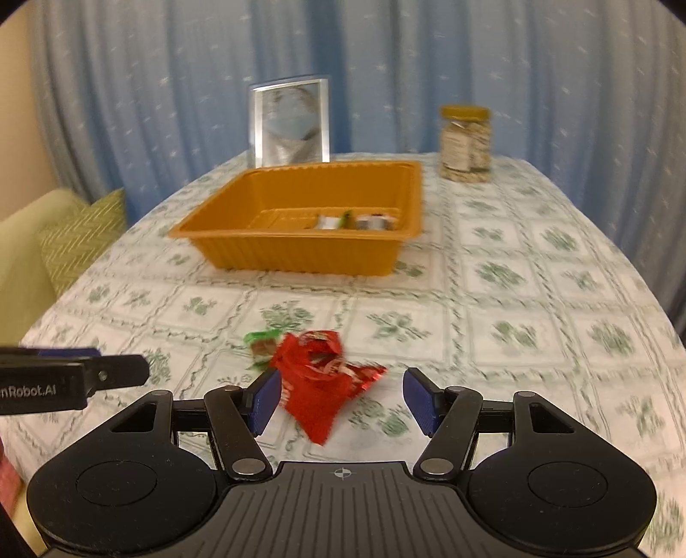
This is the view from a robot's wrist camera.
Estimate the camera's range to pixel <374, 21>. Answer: 54.2 cm
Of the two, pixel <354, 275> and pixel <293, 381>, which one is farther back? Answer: Pixel <354, 275>
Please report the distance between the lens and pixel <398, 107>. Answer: 69.7 cm
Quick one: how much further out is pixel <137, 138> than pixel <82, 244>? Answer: 13.0 cm
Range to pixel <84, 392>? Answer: 11.0 cm
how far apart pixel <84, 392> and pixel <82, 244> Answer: 102.4 cm
